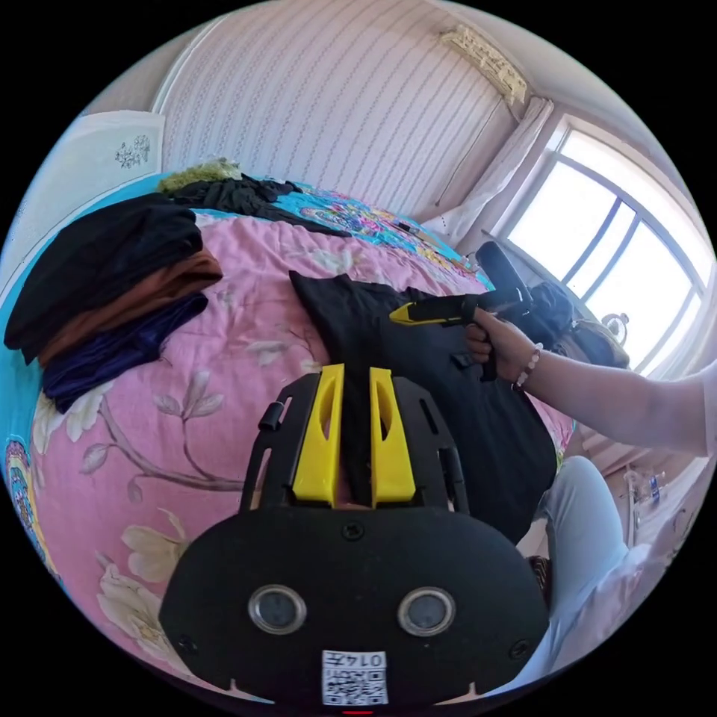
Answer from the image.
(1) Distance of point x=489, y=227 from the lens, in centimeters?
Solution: 170.1 cm
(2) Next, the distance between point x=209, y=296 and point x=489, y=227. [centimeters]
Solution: 254.5 cm
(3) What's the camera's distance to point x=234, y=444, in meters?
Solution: 0.154 m
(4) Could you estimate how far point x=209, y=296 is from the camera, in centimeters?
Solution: 24.0 cm
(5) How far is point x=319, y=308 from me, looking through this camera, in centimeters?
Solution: 28.8 cm
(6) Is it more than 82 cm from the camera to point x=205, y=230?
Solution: no
